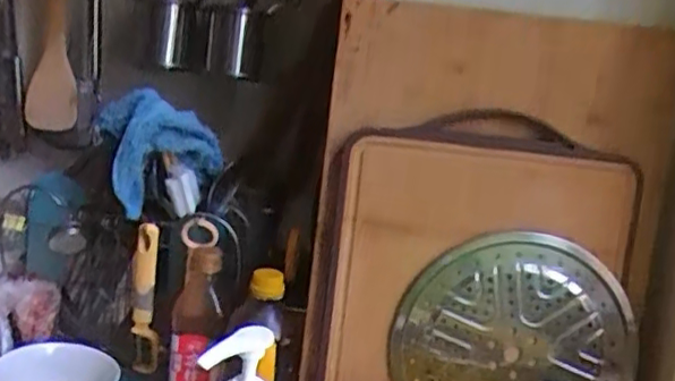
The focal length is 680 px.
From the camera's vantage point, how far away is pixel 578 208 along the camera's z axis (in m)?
0.70

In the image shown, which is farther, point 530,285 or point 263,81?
point 263,81

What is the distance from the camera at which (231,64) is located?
871 mm

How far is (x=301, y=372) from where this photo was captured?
0.75 metres

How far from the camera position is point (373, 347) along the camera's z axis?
0.72 meters

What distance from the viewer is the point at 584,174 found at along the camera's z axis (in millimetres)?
677

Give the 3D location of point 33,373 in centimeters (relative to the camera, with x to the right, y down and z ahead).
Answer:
(-35.8, 21.5, 80.5)

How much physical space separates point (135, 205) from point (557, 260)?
1.497ft

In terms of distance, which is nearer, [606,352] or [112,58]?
[606,352]

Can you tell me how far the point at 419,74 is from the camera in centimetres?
72.6

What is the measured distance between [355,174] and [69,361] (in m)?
0.42

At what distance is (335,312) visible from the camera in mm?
710

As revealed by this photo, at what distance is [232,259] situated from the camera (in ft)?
2.81

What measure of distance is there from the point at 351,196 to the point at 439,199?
0.10 meters

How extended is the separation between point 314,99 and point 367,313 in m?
0.24

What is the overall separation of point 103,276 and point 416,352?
1.292 feet

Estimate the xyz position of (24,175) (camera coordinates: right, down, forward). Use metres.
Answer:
(-0.450, -0.022, 0.982)

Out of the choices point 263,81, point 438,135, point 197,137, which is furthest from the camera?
point 263,81

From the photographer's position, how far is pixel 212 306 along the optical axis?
2.536ft

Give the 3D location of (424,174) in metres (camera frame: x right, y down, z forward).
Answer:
(0.088, -0.017, 0.695)

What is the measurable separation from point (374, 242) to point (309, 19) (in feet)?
0.85

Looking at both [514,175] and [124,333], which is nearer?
[514,175]

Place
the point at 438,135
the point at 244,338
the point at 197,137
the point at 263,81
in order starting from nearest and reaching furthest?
the point at 244,338 < the point at 438,135 < the point at 197,137 < the point at 263,81
